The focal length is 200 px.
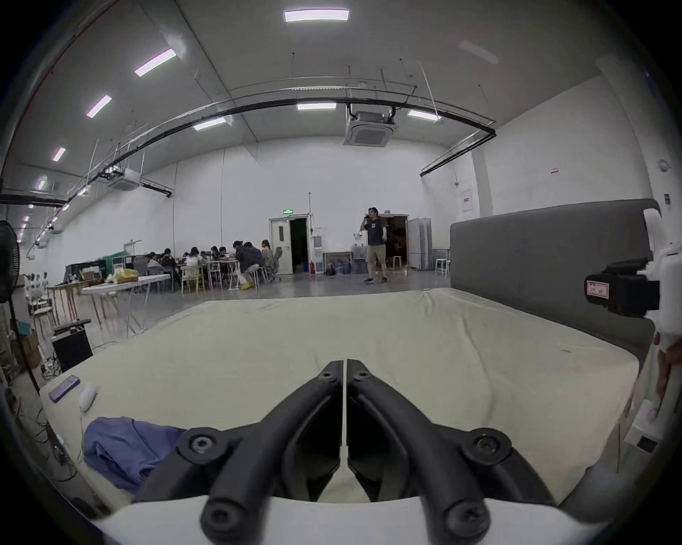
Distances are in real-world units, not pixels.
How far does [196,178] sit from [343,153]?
5977 mm

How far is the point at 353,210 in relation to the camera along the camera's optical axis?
23.243 feet

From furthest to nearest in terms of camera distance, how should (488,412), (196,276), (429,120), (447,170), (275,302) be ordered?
1. (447,170)
2. (429,120)
3. (196,276)
4. (275,302)
5. (488,412)

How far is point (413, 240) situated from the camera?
689.9cm

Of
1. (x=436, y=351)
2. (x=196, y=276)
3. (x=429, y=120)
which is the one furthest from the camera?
(x=429, y=120)

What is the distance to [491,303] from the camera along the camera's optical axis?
949 mm

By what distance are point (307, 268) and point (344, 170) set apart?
3.910m

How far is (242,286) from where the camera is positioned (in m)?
4.483

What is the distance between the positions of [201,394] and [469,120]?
5.705 meters

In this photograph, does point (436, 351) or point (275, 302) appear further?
point (275, 302)

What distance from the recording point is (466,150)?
4.443 meters

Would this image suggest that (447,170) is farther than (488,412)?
Yes

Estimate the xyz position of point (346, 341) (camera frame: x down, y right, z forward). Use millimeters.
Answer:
(250, 20, 715)

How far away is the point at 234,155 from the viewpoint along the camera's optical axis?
6307 millimetres

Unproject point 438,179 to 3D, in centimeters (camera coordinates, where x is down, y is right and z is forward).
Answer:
(-389.7, 401.4, 721.4)

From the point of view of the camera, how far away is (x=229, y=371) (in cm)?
49.9

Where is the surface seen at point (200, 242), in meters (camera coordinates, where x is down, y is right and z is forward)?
(-1.203, -5.446, 6.587)

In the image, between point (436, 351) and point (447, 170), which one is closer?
point (436, 351)

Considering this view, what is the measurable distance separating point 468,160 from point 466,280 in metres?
7.787

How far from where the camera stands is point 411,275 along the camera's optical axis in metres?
5.666

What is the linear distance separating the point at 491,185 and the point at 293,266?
27.313 feet

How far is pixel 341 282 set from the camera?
5265 millimetres

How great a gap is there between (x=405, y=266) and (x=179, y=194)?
9.838 m
